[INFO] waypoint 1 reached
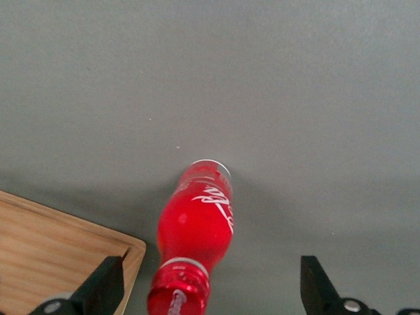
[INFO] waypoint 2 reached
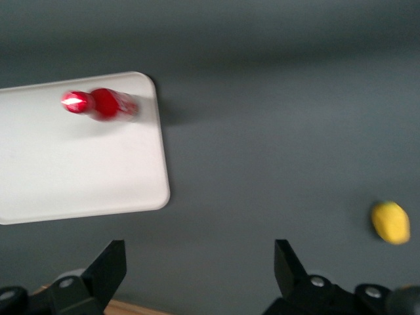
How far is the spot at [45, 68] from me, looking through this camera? Roughly 47.5 centimeters.
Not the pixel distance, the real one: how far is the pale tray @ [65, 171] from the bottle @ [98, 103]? Roughly 23.8 centimeters.
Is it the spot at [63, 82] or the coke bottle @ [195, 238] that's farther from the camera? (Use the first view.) The spot at [63, 82].
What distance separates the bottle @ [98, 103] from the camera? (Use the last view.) Roughly 34.2 centimeters.
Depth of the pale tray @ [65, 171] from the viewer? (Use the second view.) Roughly 50.5 centimeters.
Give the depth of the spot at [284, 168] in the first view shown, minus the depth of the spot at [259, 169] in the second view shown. -18.9 centimeters.
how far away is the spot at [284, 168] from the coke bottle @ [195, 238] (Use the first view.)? Roughly 15.9 centimeters.
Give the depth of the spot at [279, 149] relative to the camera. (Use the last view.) Roughly 49.5 centimeters.
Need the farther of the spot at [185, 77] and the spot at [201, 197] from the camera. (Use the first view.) The spot at [185, 77].
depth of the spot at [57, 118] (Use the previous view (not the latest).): Roughly 31.0 centimeters.
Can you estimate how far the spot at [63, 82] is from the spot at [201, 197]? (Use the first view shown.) Roughly 19.1 centimeters.
